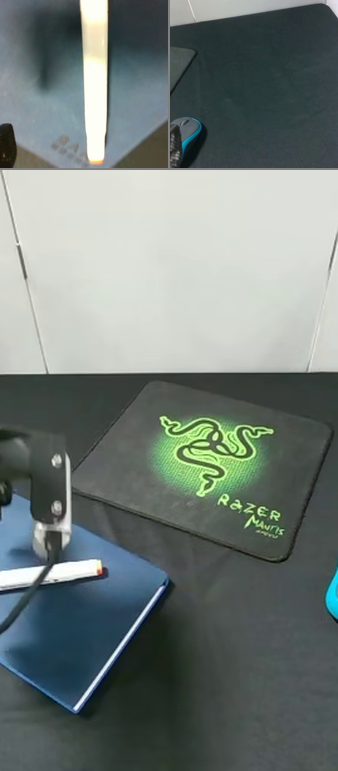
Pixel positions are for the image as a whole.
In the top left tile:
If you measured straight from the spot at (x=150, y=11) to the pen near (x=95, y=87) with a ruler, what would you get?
6.1 centimeters

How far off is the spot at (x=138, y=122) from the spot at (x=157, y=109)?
1.8 centimeters

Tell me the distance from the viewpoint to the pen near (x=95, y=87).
14.7 centimeters

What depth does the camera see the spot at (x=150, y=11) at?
13.6 centimeters

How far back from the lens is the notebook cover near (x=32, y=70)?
15.1 centimeters

